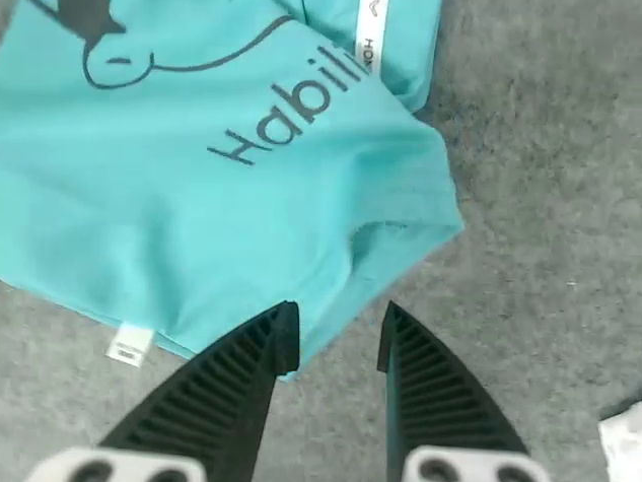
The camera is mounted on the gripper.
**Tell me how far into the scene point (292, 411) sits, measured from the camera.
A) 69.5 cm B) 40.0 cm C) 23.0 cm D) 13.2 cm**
C) 23.0 cm

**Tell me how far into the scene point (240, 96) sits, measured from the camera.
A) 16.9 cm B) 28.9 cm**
A) 16.9 cm

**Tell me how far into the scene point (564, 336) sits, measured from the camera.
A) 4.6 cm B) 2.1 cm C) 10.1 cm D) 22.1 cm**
D) 22.1 cm

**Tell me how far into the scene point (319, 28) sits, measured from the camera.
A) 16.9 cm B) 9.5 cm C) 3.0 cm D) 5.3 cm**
A) 16.9 cm

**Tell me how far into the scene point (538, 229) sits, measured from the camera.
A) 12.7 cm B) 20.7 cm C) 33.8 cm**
B) 20.7 cm

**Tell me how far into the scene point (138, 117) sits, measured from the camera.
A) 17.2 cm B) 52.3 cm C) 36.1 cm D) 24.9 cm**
A) 17.2 cm

